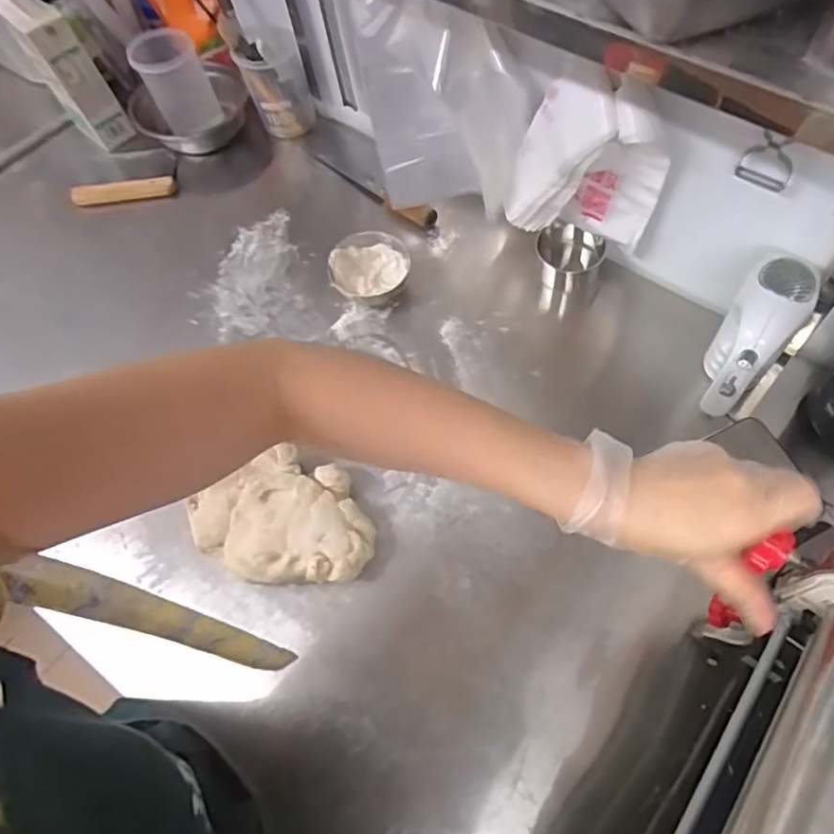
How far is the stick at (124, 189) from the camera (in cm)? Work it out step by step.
Edge pixels: (70, 199), (177, 186)
True size ~ 17.2 cm
Apparent size = sqrt((177 - 70)**2 + (199 - 186)**2) = 108 px
Focal length ~ 600 px
Depth = focal length * true size / apparent size = 600 * 17.2 / 108 = 95.6 cm
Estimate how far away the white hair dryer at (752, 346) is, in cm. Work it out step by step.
Edge pixels: (816, 271), (699, 407)
True size ~ 21.1 cm
Apparent size = sqrt((816 - 699)**2 + (407 - 271)**2) = 179 px
Depth = focal length * true size / apparent size = 600 * 21.1 / 179 = 70.7 cm
